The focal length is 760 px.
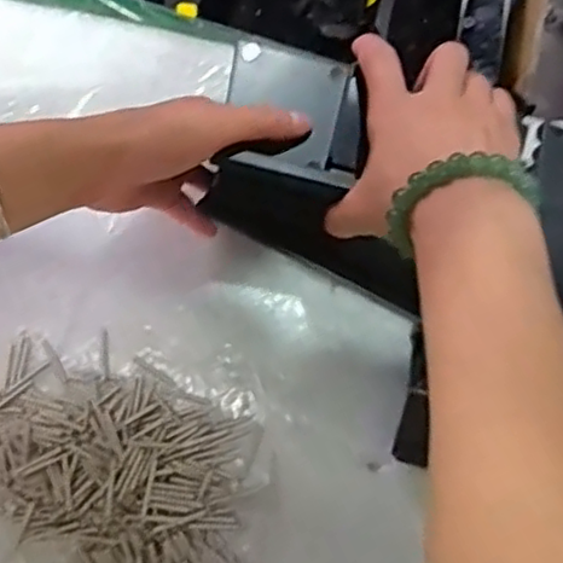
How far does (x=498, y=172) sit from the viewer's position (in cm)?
33.1

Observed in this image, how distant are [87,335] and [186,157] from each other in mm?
151

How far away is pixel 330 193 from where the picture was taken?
1.352 feet

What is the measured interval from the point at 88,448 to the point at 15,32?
0.971 feet

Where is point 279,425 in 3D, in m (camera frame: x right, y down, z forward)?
(-0.001, 0.085, 0.478)

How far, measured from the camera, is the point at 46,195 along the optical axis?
36.7 centimetres

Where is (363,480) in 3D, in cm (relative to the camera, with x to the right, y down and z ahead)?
(4.8, 11.5, 47.3)

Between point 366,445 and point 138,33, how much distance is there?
0.323 m

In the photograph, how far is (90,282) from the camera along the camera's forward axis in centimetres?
48.5

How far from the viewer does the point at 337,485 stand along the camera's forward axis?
473mm

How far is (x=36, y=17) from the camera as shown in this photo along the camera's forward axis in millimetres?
533

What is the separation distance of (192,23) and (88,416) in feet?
0.957

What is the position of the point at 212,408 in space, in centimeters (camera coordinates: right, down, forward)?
(-4.2, 7.5, 47.5)

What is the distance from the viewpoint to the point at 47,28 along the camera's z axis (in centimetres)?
53.1

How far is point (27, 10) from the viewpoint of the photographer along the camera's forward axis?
0.536m

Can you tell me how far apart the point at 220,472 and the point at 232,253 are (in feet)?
0.435

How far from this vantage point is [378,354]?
48.6 centimetres
